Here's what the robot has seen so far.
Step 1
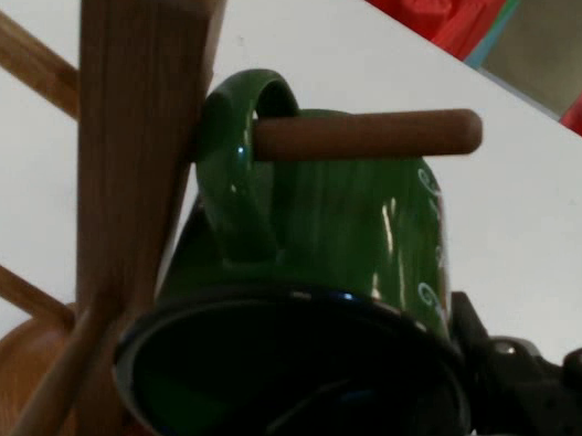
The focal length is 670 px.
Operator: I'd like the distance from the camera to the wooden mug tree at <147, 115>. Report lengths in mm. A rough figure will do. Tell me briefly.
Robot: The wooden mug tree at <147, 115> sits about 133 mm away.
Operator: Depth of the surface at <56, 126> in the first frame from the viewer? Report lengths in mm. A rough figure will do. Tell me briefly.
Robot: Maybe 483 mm.
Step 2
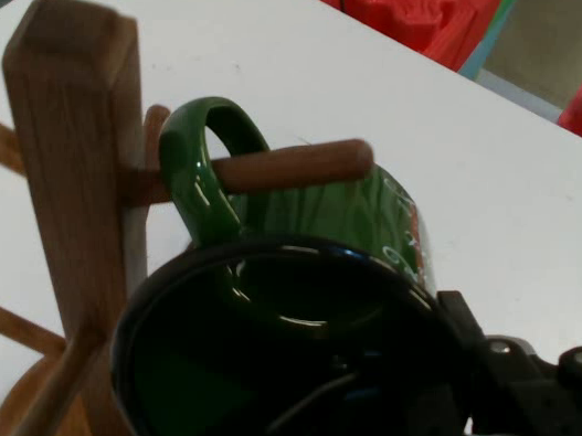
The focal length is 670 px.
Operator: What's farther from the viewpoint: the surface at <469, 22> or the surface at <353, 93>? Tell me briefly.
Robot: The surface at <469, 22> is the farther one.
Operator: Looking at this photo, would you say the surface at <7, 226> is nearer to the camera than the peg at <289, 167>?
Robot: No.
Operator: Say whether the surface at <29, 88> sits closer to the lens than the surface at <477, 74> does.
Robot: Yes.
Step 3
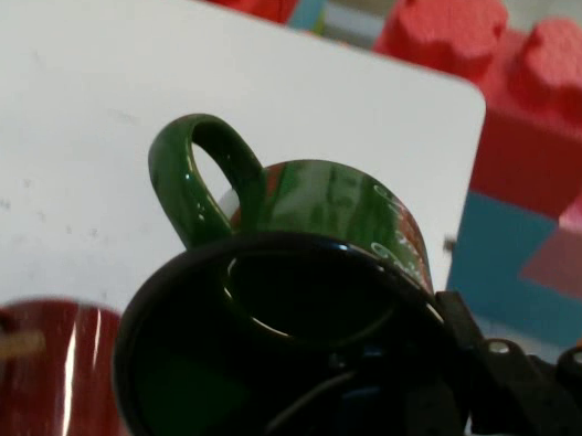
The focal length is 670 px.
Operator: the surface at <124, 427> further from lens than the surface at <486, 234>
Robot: No.
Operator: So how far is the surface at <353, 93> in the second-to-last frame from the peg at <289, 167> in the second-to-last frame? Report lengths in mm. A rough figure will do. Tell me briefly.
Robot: Somewhere around 463 mm.
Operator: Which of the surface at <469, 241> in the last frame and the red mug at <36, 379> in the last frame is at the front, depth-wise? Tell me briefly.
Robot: Looks like the red mug at <36, 379> in the last frame.
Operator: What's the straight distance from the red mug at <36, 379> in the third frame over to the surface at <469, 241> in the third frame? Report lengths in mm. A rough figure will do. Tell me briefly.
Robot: Around 777 mm.
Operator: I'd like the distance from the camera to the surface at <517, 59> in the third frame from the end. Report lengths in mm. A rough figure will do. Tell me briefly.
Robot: 1532 mm.
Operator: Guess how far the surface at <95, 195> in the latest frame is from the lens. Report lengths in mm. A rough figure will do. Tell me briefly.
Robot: Its depth is about 537 mm.
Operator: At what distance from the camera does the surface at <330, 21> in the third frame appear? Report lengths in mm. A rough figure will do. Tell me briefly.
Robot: Roughly 1404 mm from the viewpoint.
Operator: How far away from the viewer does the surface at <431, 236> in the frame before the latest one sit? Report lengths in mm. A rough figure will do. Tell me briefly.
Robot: Approximately 522 mm.
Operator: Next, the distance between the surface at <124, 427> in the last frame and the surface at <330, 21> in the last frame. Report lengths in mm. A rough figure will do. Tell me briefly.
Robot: My estimate is 1183 mm.
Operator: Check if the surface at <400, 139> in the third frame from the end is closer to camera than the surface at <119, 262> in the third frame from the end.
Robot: Yes.
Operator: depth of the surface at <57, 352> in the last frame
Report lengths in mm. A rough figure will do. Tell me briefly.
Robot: The camera is 356 mm from the surface at <57, 352> in the last frame.
